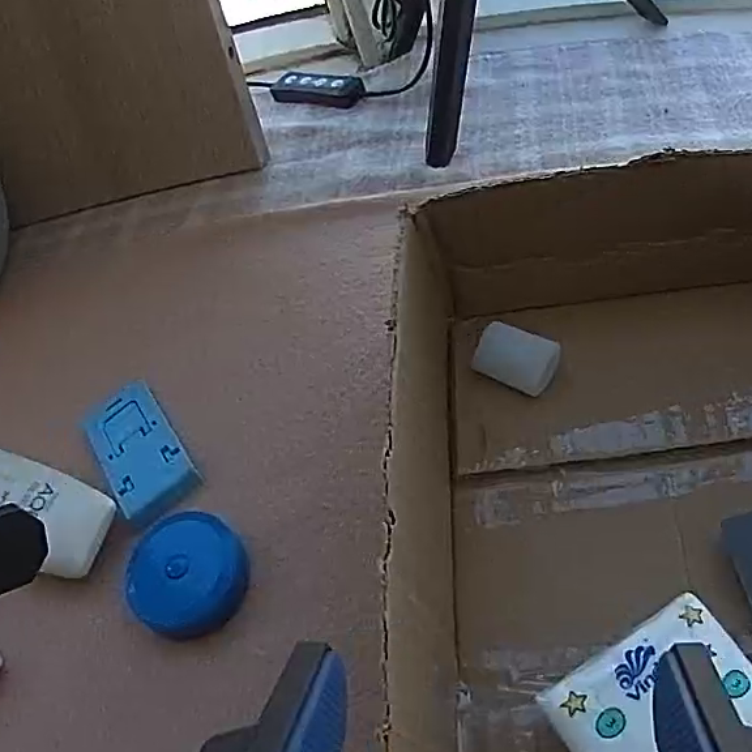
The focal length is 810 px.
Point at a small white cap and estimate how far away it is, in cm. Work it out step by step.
Position in the image: (516, 354)
Opposite edges: (477, 342), (555, 374)
Size in the image = √((555 - 477)² + (374 - 342)²) = 84 px
Physical size ≈ 3.4 cm
Depth = focal length × physical size / size in the image = 810 × 3.4 / 84 = 32.8 cm
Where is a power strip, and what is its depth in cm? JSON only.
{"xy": [316, 88], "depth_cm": 46.8}
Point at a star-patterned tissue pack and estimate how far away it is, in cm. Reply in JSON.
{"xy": [623, 740], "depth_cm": 19.9}
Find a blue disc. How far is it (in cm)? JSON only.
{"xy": [187, 575], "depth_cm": 27.9}
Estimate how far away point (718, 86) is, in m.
0.416
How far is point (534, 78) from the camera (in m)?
0.448
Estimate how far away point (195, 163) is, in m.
0.439
